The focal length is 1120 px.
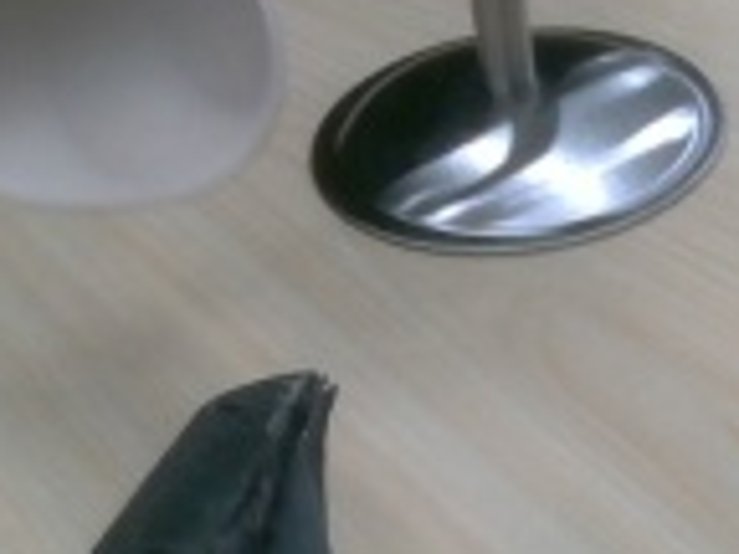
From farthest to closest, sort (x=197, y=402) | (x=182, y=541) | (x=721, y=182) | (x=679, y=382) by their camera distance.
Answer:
(x=721, y=182) → (x=197, y=402) → (x=679, y=382) → (x=182, y=541)

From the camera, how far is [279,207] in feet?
1.274

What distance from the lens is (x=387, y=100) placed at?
16.43 inches

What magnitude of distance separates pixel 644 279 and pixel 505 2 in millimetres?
104

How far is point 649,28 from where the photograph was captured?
44.2cm

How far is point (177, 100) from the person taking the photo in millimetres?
254

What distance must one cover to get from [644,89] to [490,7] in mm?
66

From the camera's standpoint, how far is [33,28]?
25.3 centimetres

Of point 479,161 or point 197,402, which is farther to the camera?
point 479,161

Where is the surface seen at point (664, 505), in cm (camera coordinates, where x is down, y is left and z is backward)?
(5.5, -7.1, -25.9)

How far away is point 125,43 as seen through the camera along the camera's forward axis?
25.3 cm

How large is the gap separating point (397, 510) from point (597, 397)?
62 mm

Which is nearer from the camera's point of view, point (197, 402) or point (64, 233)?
point (197, 402)

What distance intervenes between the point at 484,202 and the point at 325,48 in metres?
0.144

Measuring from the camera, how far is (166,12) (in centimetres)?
24.9

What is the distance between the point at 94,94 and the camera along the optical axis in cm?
25.7

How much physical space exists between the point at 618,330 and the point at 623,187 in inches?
2.44

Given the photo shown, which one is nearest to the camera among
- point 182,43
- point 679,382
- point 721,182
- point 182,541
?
point 182,541

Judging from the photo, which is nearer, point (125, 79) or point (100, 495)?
point (125, 79)

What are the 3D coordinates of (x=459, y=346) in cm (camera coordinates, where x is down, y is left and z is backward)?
(2.0, -2.6, -31.8)

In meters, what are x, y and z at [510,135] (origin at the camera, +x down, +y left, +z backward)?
(-0.048, -0.049, -0.383)

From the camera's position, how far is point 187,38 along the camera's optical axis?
25.0 centimetres

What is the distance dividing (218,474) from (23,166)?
190 millimetres
